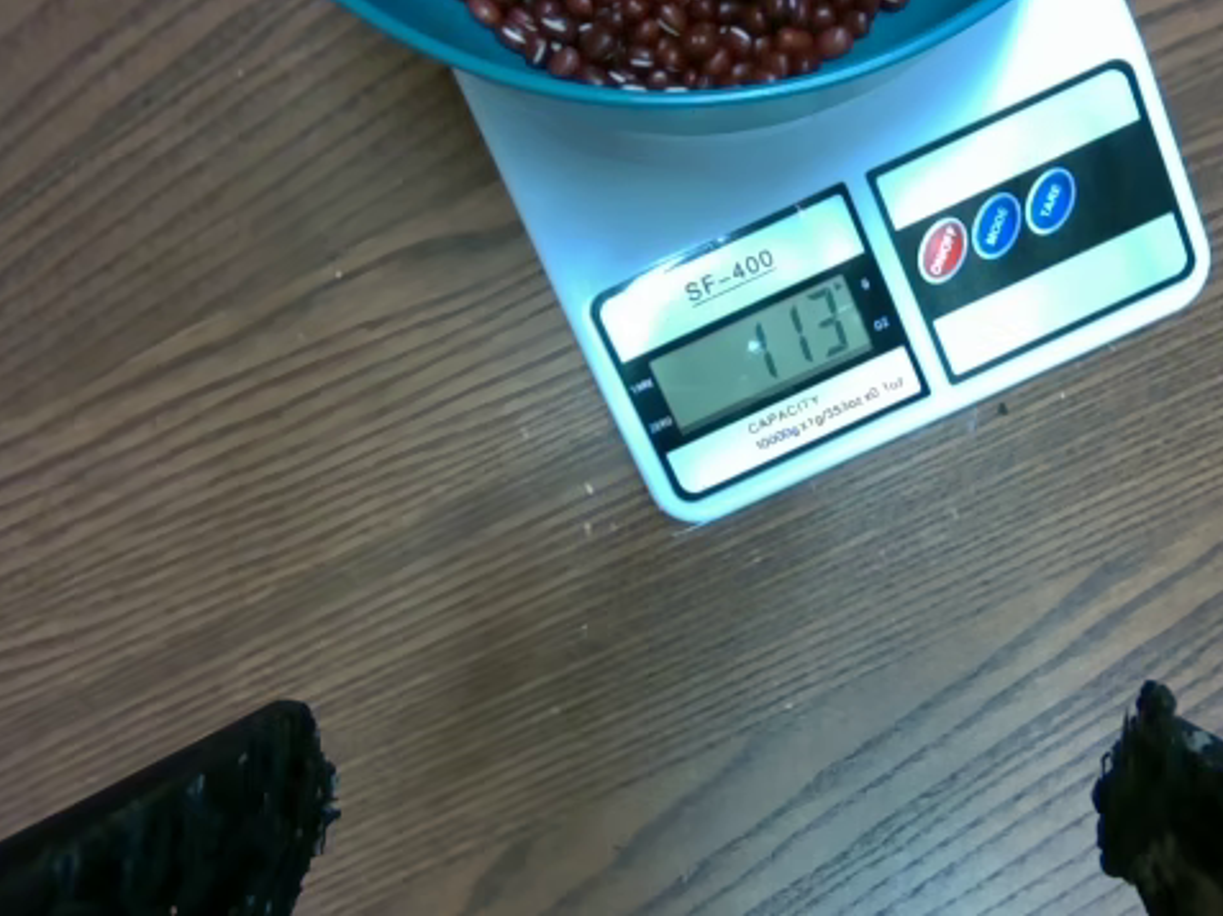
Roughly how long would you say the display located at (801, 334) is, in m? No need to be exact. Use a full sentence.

Along its longest axis, the display located at (801, 334) measures 0.05 meters.

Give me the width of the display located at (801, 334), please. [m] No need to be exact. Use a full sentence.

The true width of the display located at (801, 334) is 0.02 meters.

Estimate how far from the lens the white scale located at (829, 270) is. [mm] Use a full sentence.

The depth of the white scale located at (829, 270) is 203 millimeters.

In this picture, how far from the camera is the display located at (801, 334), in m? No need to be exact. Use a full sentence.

Along the camera's viewing axis, the display located at (801, 334) is 0.21 meters out.

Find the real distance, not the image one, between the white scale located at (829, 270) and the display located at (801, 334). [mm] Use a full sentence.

In the real scene, the white scale located at (829, 270) and the display located at (801, 334) are separated by 17 millimeters, point to point.

